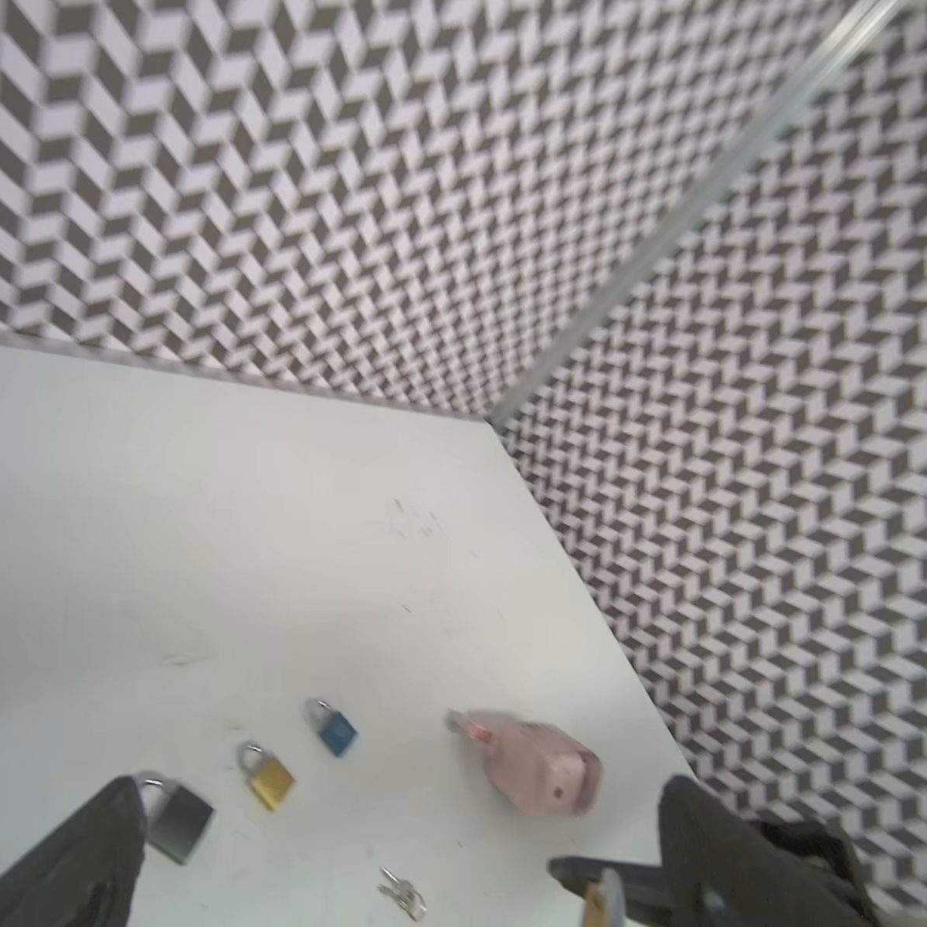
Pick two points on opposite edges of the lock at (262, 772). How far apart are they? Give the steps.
Actual size ~ 4.3 cm
Edges: (240, 748), (284, 796)
Size in pixels = sqrt((284 - 240)**2 + (796 - 748)**2) = 65 px
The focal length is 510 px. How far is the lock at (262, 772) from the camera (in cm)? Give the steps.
Depth = focal length * actual size / size in pixels = 510 * 4.3 / 65 = 33.7 cm
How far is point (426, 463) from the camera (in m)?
0.710
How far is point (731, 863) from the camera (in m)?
0.074
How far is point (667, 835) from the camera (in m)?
0.090
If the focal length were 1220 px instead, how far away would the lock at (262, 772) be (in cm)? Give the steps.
Depth = focal length * actual size / size in pixels = 1220 * 4.3 / 65 = 80.7 cm
